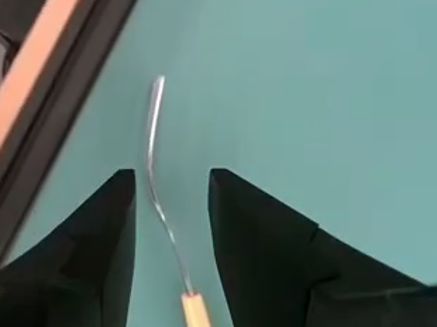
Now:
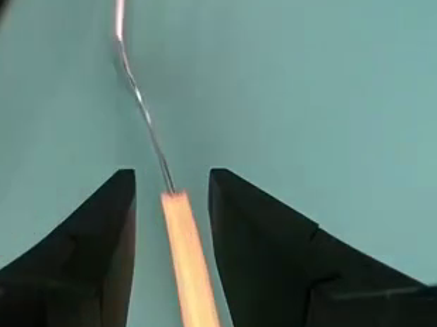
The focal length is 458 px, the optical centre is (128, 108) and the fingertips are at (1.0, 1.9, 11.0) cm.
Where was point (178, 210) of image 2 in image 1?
[194, 307]
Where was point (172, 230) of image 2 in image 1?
[190, 321]
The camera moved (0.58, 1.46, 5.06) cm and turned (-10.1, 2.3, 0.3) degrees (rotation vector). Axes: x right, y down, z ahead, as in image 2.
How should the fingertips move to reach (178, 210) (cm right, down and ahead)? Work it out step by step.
In image 1: (194, 307)
Lens distortion: small
Without the rotation = (194, 307) rotated by (10.1, -2.3, -0.3) degrees = (173, 216)
Disparity in y = 216 - 210 = 6 px, too small to triangulate
Depth ≈ 14.9 cm
Right of the camera = (x - centre x) · depth / focal length = (178 - 128) · 14.9 / 458 = 1.6 cm
Down from the camera = (y - centre y) · depth / focal length = (210 - 108) · 14.9 / 458 = 3.3 cm
From the fingertips = (right, down, depth) - fingertips = (1.6, 3.3, 14.9) - (1.0, 1.9, 11.0) = (0.6, 1.4, 3.9) cm
Between the fingers? no
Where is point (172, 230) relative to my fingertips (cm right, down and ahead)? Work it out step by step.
In image 1: (190, 321)
Lens distortion: small
Without the rotation = (190, 321) rotated by (10.1, -2.3, -0.3) degrees = (169, 228)
Disparity in x = 169 - 172 = -3 px, too small to triangulate
Depth ≈ 14.9 cm
Right of the camera = (x - centre x) · depth / focal length = (172 - 128) · 14.9 / 458 = 1.4 cm
Down from the camera = (y - centre y) · depth / focal length = (230 - 108) · 14.9 / 458 = 4.0 cm
From the fingertips = (right, down, depth) - fingertips = (1.4, 4.0, 14.9) - (1.0, 1.9, 11.0) = (0.4, 2.1, 3.9) cm
Between the fingers? no
